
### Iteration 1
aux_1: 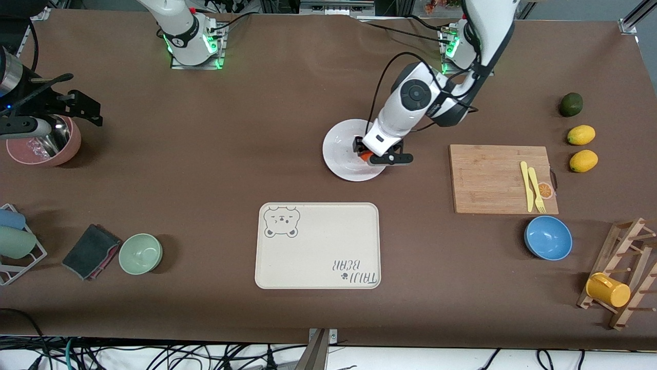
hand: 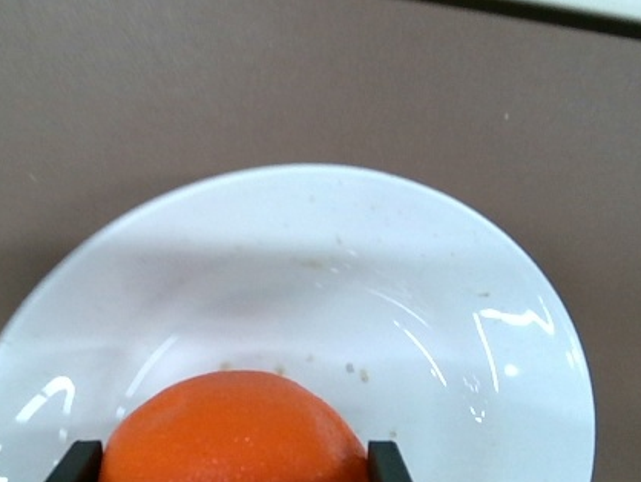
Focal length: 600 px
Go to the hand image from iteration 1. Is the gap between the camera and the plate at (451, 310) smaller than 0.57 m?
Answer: yes
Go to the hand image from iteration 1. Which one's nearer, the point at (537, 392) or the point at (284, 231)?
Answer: the point at (284, 231)

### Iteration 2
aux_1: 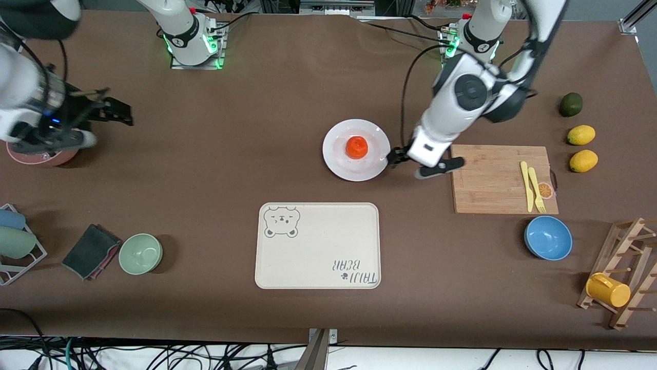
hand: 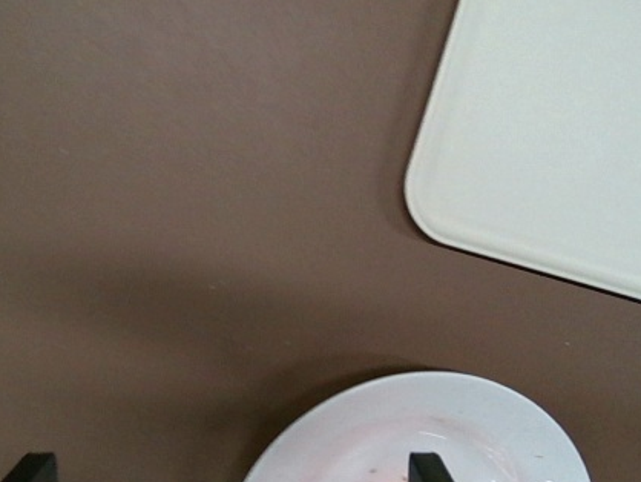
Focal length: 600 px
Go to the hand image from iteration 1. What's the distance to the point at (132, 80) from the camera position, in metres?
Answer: 0.199 m

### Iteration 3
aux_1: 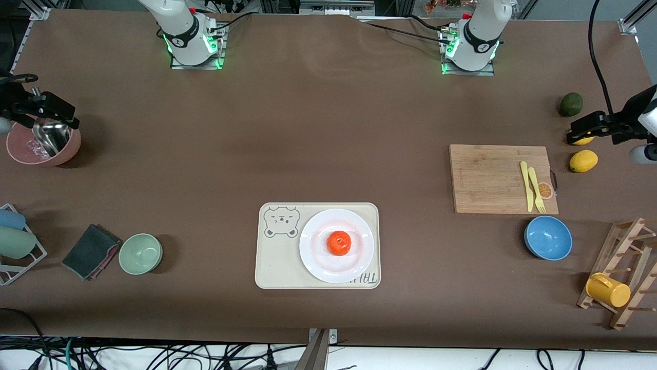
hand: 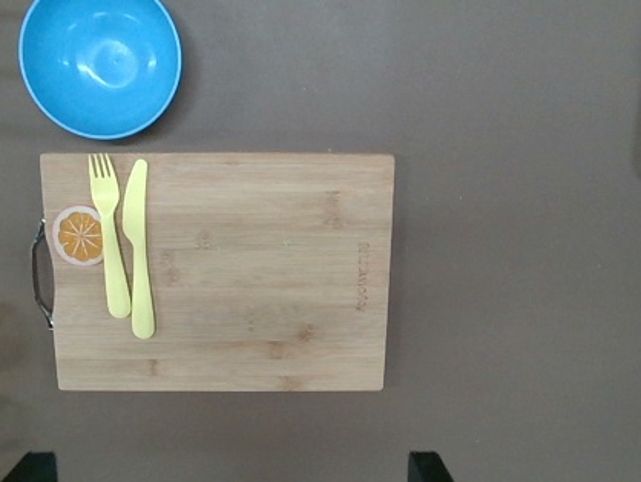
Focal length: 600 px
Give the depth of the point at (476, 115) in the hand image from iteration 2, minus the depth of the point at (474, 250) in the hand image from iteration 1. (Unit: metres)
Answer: 0.126 m
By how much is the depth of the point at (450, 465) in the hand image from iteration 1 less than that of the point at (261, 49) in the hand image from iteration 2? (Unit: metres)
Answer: 0.070 m
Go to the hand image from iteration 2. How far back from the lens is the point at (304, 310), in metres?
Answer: 0.344 m
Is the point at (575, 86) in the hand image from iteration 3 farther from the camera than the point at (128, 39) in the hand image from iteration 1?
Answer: yes
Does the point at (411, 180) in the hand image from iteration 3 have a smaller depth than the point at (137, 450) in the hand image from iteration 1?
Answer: no
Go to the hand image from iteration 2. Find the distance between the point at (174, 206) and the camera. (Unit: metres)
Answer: 0.320 m
